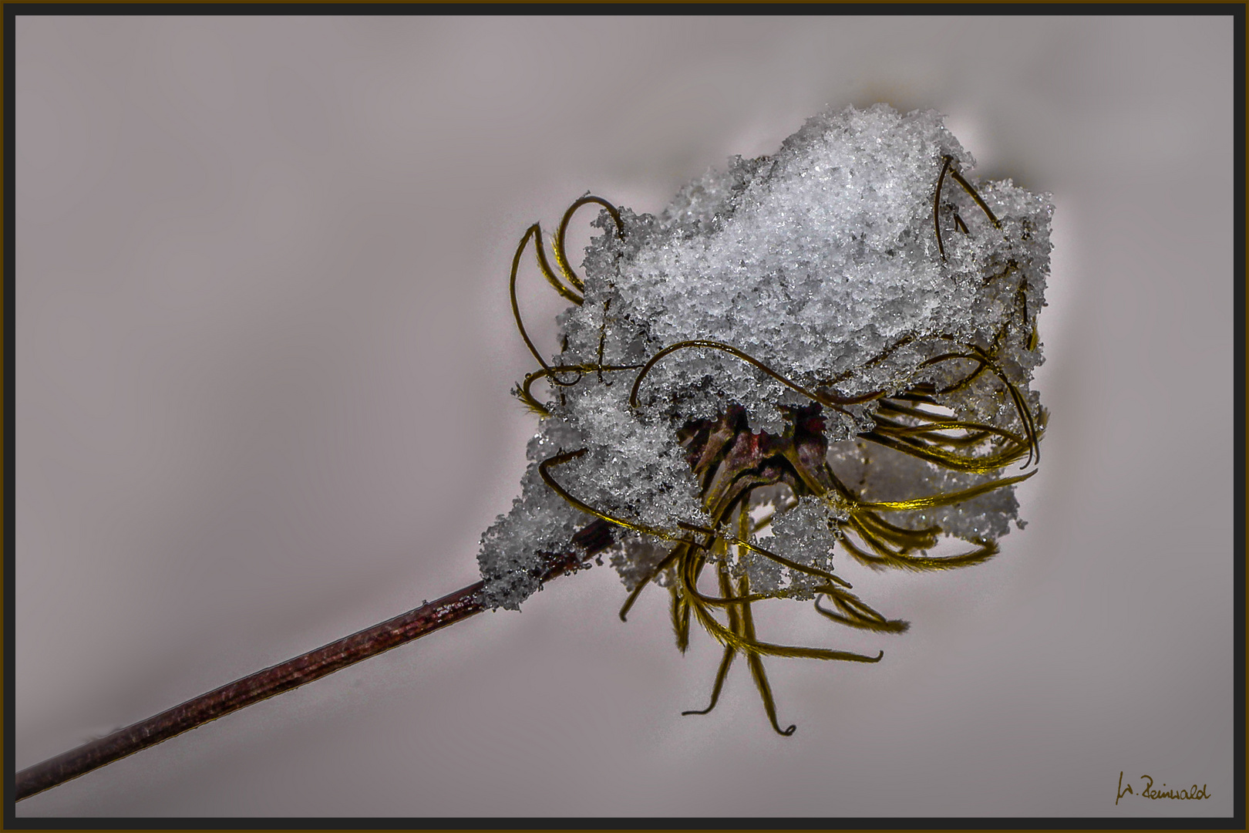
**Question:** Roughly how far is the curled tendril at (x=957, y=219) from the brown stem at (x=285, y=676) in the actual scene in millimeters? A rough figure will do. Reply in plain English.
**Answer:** Measured in 3D, the distance from the curled tendril at (x=957, y=219) to the brown stem at (x=285, y=676) is 48 mm.

